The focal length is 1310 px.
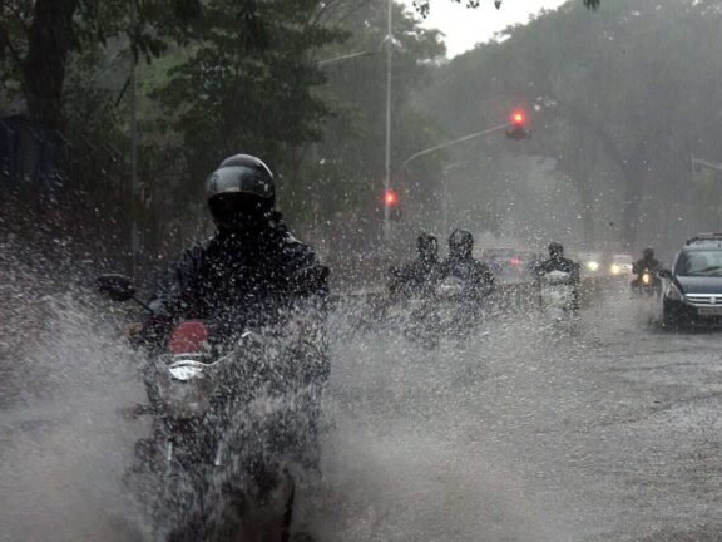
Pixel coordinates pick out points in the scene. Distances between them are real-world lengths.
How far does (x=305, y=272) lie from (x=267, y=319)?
301 mm

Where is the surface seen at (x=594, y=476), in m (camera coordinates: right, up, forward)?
(1.30, -1.14, 7.24)

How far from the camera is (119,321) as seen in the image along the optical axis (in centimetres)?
1633

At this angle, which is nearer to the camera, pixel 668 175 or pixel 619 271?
pixel 619 271

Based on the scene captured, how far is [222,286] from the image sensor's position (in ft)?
17.7

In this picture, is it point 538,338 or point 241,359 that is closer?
point 241,359

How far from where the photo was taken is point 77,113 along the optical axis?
1029 inches

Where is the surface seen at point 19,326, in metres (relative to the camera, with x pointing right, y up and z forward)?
(-4.24, -0.69, 16.46)

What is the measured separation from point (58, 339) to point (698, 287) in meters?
10.9

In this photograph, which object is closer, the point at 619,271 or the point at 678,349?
the point at 678,349

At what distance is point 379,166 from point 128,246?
2897cm

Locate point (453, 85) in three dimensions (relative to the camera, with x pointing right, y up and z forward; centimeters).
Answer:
(520, 1045, 7405)

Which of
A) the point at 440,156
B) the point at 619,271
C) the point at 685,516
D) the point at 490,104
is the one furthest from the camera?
the point at 490,104

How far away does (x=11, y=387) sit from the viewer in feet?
39.6

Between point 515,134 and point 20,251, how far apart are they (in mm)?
15594

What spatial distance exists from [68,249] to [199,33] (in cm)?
450

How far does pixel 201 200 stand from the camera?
88.8ft

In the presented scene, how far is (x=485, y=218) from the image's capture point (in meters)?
75.5

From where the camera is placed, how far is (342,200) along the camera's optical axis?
44.2 m

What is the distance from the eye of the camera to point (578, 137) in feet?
238

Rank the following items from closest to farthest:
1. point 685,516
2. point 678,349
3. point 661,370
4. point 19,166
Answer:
point 685,516 → point 661,370 → point 678,349 → point 19,166

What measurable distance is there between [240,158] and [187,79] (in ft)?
70.3

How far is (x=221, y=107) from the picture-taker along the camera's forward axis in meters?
26.0
